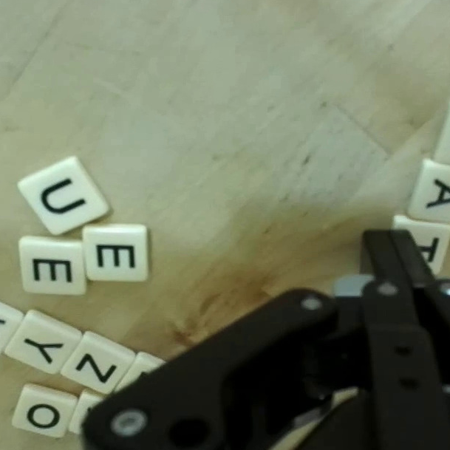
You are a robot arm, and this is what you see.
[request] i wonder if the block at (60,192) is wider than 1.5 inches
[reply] Nope
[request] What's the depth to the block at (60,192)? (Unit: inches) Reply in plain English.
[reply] Roughly 6.1 inches.
